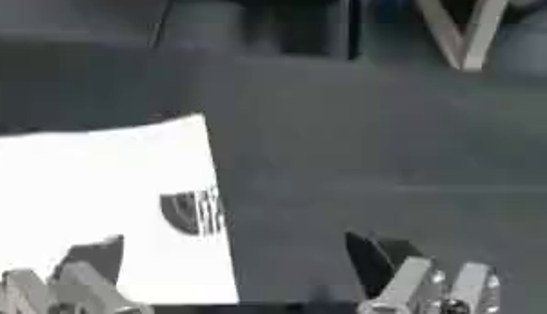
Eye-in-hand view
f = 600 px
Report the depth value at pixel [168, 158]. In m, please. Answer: 0.282 m
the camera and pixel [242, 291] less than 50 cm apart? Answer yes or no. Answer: Yes
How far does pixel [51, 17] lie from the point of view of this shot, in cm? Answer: 181.4 cm
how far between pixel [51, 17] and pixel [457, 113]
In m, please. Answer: 1.746 m
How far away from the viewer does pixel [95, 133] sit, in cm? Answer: 29.0 cm
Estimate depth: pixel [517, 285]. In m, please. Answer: 0.255 m
